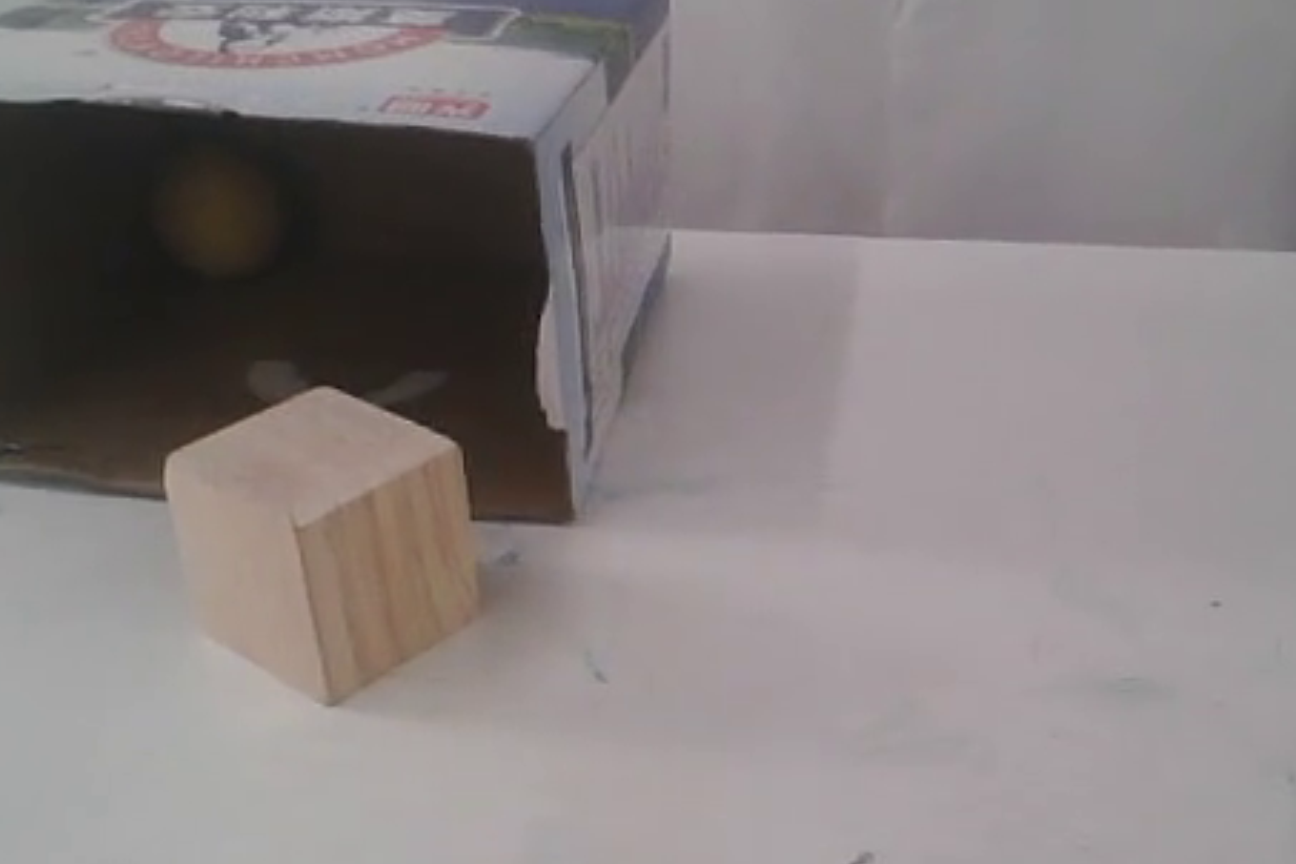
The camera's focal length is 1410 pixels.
how wide the yellow tennis ball is? Tell me briefly.
Just about 2.2 inches.

How far is the yellow tennis ball from where the picture was taken? Tell me briefly.
24.5 inches or so.

